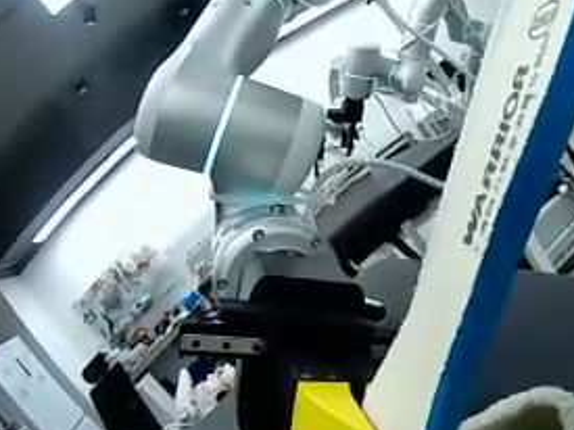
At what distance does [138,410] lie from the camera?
2.932m

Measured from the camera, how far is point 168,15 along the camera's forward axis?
170.45 inches

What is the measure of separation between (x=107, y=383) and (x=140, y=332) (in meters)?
1.665

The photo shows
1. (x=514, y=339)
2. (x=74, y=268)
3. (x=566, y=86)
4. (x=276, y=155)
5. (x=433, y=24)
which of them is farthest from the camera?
(x=74, y=268)

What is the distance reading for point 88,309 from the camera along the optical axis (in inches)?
190.34

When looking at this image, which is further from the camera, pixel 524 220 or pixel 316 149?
pixel 316 149

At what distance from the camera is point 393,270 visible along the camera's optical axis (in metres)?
0.548

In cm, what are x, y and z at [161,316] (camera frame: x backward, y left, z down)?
(-486.8, 147.8, 106.7)

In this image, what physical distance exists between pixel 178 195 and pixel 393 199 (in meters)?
4.018

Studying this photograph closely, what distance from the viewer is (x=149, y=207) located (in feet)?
16.179

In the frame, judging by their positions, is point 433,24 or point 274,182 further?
point 433,24

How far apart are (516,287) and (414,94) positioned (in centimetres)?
121.6

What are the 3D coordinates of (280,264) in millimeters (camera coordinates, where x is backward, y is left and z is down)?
(-279, 4, 31)

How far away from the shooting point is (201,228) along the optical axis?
16.253 ft

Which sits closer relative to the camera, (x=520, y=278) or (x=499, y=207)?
(x=499, y=207)

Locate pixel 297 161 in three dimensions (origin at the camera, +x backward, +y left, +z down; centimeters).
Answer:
(-37.7, -0.8, -4.5)

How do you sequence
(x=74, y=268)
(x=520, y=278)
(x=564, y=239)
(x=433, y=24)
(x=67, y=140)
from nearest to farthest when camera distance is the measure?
(x=520, y=278), (x=433, y=24), (x=564, y=239), (x=67, y=140), (x=74, y=268)

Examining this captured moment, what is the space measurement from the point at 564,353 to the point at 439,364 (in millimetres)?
162

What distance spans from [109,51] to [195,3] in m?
0.996

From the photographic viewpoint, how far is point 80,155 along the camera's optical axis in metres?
4.452

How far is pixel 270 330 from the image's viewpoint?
211 millimetres

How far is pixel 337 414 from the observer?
0.446 feet

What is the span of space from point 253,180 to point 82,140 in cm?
470.7
